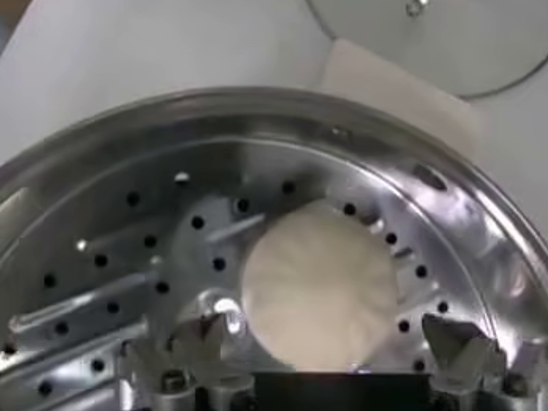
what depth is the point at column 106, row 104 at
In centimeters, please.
40.6
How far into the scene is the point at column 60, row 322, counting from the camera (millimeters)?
257
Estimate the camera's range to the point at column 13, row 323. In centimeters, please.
24.3
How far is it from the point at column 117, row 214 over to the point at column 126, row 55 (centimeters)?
19.0
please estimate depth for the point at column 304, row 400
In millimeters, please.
154
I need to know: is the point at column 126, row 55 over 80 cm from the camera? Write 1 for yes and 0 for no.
0
